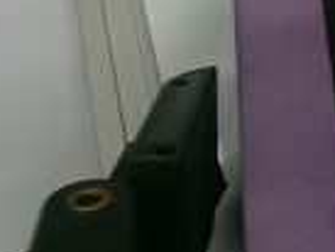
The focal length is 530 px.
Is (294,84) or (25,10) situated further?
(25,10)

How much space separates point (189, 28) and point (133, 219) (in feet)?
0.25

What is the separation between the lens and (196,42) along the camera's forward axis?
0.14 meters

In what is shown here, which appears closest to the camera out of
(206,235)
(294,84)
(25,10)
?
(294,84)

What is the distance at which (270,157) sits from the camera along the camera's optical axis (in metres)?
0.07

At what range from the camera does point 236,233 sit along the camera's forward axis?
0.10m

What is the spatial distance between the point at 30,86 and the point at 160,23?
0.136ft

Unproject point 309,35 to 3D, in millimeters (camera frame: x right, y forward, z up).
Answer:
(19, 68, 12)

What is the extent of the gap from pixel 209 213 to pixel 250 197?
1.00 inches

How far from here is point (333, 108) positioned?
0.06 meters

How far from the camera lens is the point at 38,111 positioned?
15.1 centimetres

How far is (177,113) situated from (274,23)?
0.03 metres

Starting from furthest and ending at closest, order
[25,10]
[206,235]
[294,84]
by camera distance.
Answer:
1. [25,10]
2. [206,235]
3. [294,84]

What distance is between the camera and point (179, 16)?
139 millimetres

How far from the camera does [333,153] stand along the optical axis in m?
0.06

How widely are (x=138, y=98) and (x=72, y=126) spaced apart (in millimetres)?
24

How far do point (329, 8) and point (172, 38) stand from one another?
72mm

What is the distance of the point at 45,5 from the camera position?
0.17 m

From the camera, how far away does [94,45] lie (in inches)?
5.59

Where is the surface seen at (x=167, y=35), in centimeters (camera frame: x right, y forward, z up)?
(0.0, 13.8, 2.3)

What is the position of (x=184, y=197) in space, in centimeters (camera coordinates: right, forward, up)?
(0.3, 7.6, -1.0)
